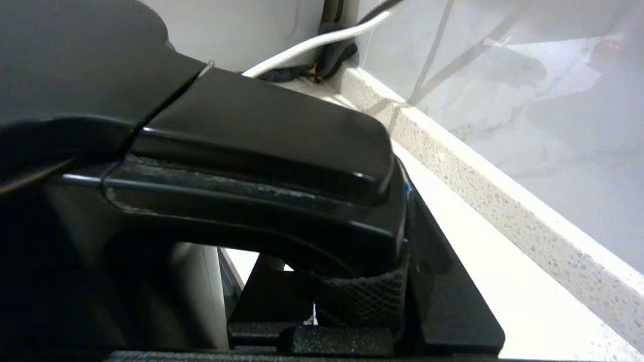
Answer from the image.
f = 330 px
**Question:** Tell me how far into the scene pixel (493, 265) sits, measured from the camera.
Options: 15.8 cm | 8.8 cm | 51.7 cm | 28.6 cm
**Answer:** 28.6 cm

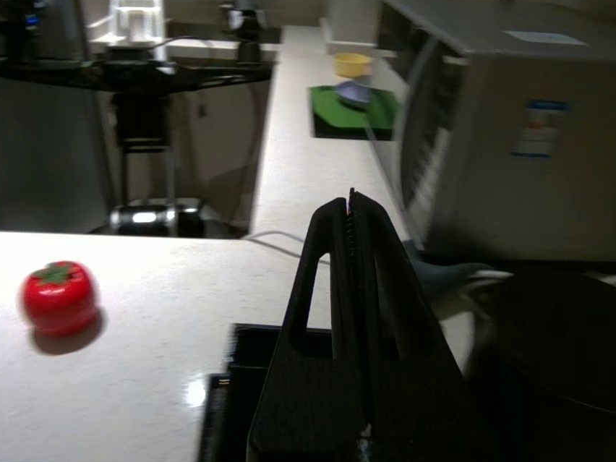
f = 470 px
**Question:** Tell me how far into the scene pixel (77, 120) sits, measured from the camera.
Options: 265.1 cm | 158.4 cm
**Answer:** 158.4 cm

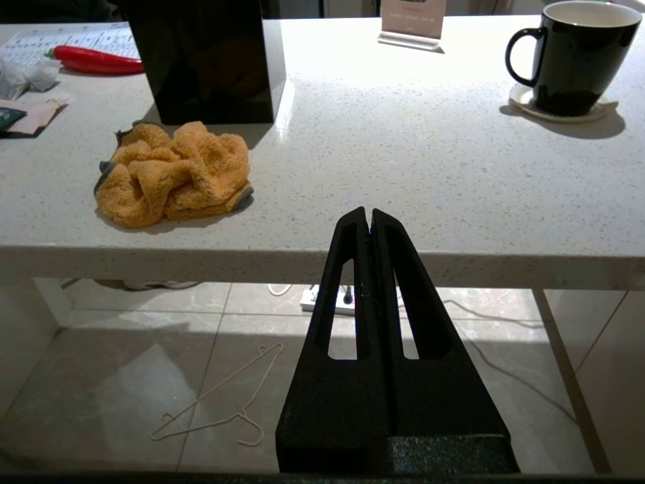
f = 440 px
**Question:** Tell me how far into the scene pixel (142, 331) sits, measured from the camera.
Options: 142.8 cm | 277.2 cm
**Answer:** 142.8 cm

